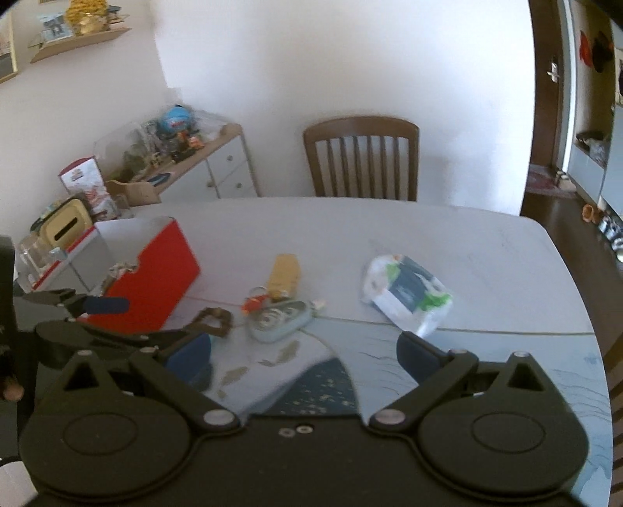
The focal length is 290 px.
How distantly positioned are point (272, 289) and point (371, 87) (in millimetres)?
961

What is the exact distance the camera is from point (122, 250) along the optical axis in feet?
1.709

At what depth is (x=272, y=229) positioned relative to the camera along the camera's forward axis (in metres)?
0.533

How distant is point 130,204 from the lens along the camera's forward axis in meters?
0.818

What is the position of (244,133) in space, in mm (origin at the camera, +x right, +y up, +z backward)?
(-275, 608, -1210)

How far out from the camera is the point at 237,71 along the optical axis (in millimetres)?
1012

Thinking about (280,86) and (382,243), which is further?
(280,86)

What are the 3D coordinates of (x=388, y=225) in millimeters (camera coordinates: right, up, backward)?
(142, 70, -477)

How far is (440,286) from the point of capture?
0.298m

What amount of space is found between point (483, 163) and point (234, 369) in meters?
1.197

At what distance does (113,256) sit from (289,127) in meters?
0.903

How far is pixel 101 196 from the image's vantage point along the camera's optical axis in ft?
2.312

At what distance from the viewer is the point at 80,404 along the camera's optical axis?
49mm

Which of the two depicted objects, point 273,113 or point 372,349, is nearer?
point 372,349

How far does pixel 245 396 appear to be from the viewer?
290mm

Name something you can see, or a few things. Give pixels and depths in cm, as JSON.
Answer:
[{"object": "tablecloth", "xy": [487, 351], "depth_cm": 26.9}]

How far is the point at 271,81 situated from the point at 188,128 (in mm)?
416

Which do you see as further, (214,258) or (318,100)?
(318,100)
